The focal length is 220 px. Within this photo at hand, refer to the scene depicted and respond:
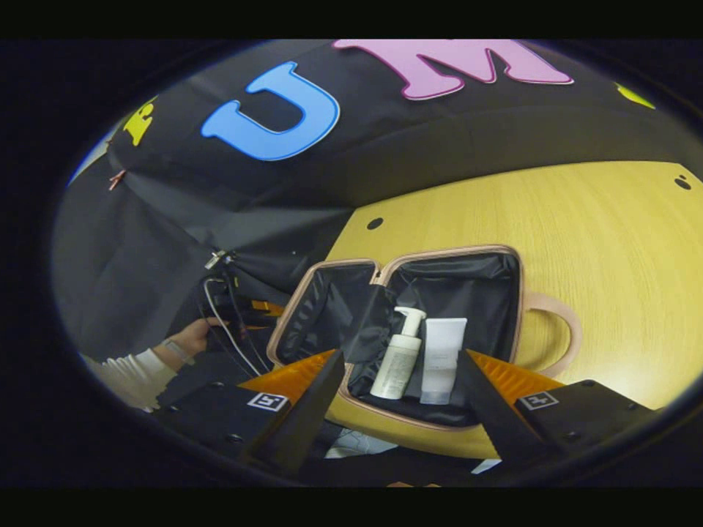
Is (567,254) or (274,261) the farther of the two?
(274,261)

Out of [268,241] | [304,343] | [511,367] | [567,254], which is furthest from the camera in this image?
[268,241]

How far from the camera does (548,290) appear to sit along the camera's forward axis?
0.228 metres

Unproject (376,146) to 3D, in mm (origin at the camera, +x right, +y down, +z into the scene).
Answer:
(42, -324, 462)

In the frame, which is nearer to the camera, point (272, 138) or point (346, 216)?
point (272, 138)

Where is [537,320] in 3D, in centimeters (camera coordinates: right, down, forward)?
(25.2, 8.5, 21.2)

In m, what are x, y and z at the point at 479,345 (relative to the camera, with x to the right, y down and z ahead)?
(0.163, 0.121, 0.236)

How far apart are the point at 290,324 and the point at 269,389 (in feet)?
1.115

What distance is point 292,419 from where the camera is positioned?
6.4 centimetres

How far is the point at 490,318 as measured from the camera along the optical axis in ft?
0.816

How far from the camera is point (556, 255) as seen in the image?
0.244 meters

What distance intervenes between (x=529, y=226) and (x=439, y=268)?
215mm

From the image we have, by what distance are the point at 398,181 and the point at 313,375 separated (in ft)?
1.924

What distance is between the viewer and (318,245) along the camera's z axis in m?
0.783

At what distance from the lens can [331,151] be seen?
49.2 cm

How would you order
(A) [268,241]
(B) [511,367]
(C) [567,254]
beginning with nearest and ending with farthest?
(B) [511,367] < (C) [567,254] < (A) [268,241]

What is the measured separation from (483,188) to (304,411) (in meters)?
0.577

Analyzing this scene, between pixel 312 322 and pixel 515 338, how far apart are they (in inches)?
14.64

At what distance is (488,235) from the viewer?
1.198 ft

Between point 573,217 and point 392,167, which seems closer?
point 573,217

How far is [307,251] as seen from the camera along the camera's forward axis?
79.0 centimetres

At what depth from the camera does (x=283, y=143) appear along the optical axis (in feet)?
1.442

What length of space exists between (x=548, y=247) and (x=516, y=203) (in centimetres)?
14.9
